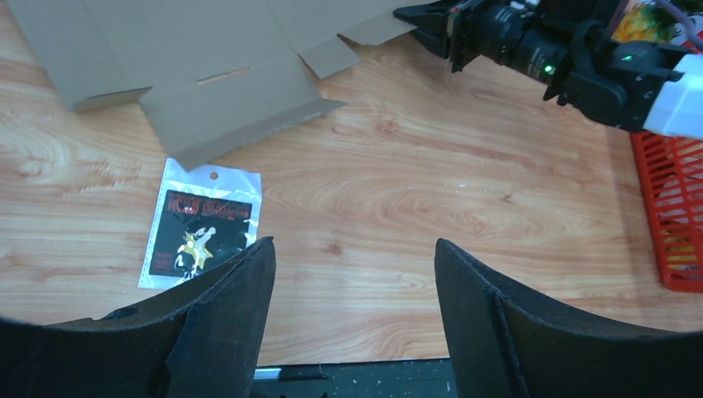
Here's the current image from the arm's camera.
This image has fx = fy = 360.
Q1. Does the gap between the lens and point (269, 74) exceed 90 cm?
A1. No.

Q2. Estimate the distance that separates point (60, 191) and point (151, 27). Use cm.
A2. 19.0

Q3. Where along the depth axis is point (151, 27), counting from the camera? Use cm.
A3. 37.3

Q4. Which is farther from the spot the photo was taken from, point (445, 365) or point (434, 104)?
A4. point (434, 104)

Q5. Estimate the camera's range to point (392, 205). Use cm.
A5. 42.9

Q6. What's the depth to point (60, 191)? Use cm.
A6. 31.1

